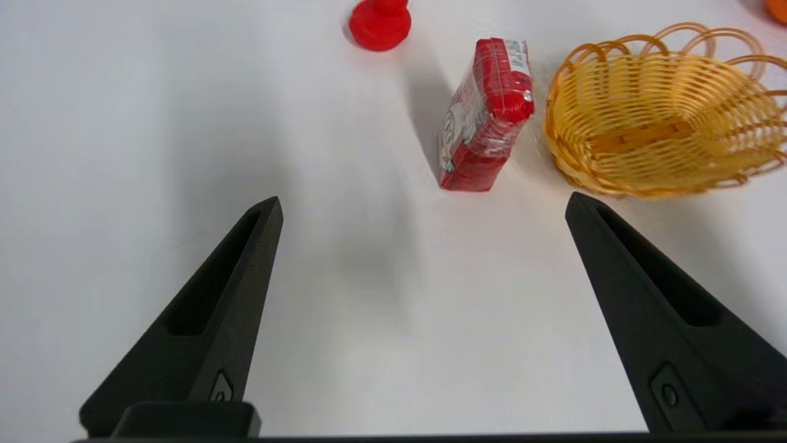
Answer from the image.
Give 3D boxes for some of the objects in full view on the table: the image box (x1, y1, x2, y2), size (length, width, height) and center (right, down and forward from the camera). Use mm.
1. red plastic object: [440, 38, 534, 191], [49, 33, 90], [47, -54, 235] mm

